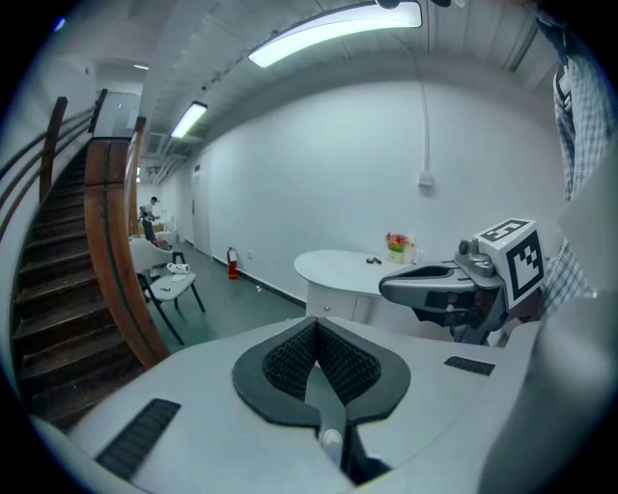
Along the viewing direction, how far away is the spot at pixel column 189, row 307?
~1.22 metres
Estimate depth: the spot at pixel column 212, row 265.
~2.23 metres
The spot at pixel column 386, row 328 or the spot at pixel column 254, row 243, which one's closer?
the spot at pixel column 386, row 328
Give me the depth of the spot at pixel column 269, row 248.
~1.59 metres
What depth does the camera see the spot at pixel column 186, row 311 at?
~1.15 metres
